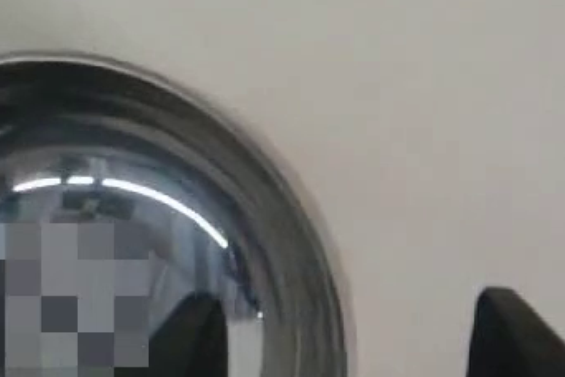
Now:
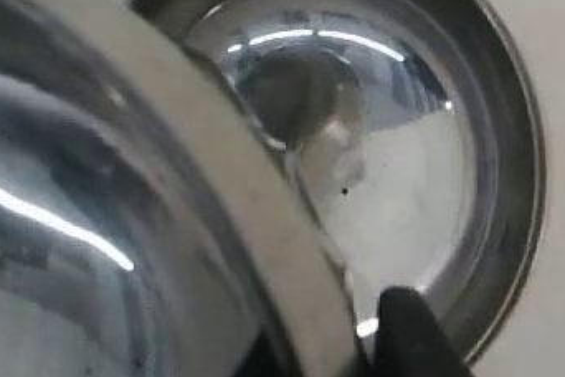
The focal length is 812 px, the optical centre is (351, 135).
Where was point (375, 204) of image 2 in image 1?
hidden
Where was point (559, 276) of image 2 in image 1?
out of view
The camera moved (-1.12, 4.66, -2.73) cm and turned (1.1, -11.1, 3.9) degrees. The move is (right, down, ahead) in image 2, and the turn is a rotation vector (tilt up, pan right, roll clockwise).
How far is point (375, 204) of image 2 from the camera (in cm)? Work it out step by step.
In image 1: hidden, so can't triangulate
Depth by eye: about 26.2 cm
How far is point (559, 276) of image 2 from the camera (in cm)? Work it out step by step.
In image 1: out of view, so can't triangulate
Depth by eye: about 24.6 cm
